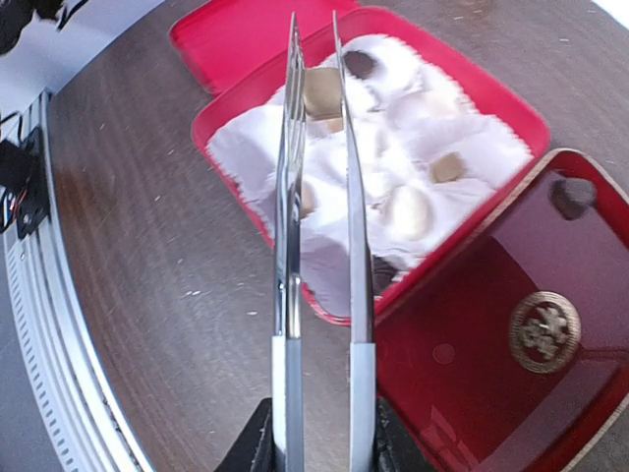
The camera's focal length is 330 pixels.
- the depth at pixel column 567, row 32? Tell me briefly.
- 252 millimetres.
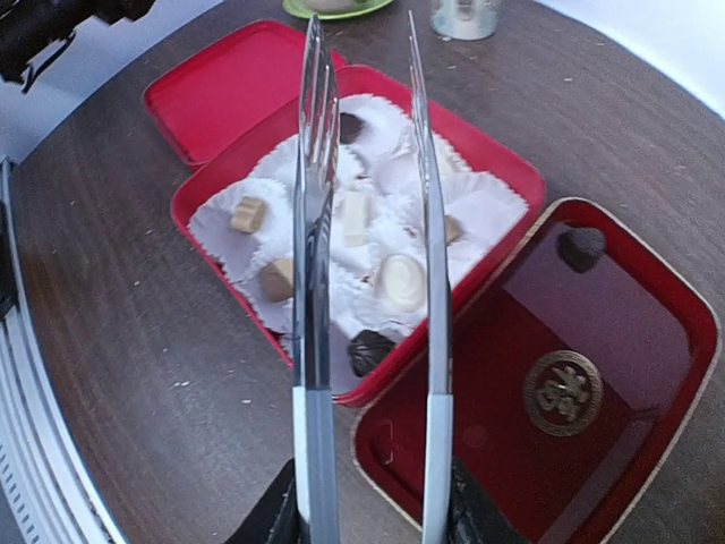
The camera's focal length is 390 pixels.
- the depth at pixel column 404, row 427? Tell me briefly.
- 219 millimetres.
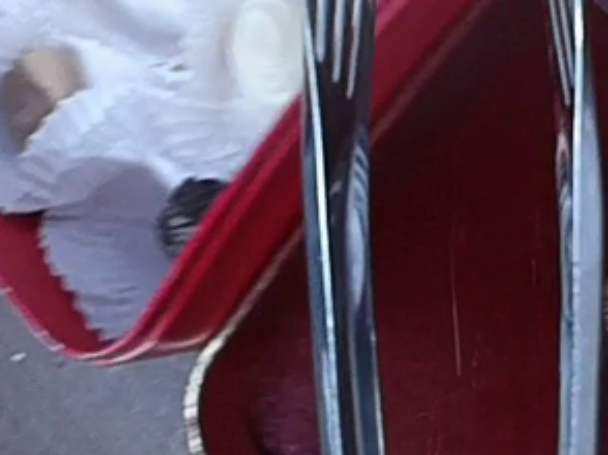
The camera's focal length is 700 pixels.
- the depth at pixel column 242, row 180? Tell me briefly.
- 143 millimetres.
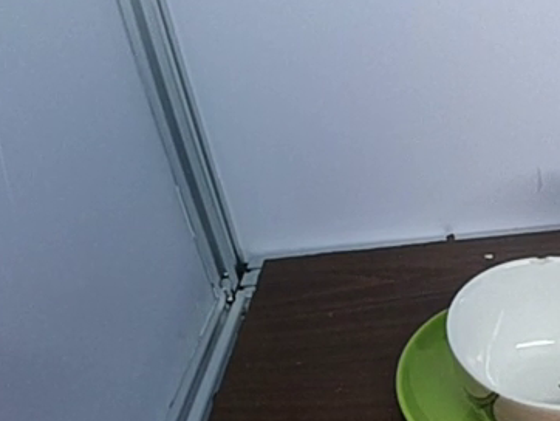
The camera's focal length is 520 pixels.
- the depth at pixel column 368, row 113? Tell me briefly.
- 454 millimetres.
